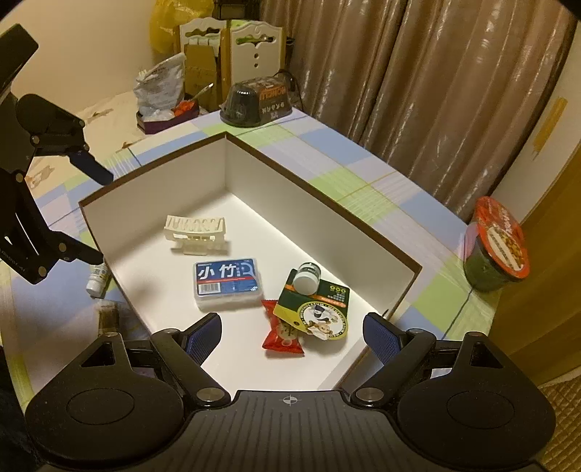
Along the viewing axis, the surface at (304, 135) lies beyond the surface at (76, 250) by 45.7 centimeters.
The range from the camera to the surface at (222, 285) is 32.2 centimeters.
By my estimate, the surface at (269, 385) is 28.5 centimeters from the camera.
Along the camera's viewing axis, the surface at (495, 352) is 6.6 centimeters out.
In camera coordinates, the surface at (418, 63) has a depth of 104.5 centimeters.
Measured from the camera, the surface at (230, 427) is 4.6 centimeters away.
Measured in 3D, the distance from the surface at (230, 427) to the surface at (222, 285) is 28.4 centimeters.
Taking depth into account, the surface at (304, 135) and the surface at (76, 250) are 57.3 centimeters apart.
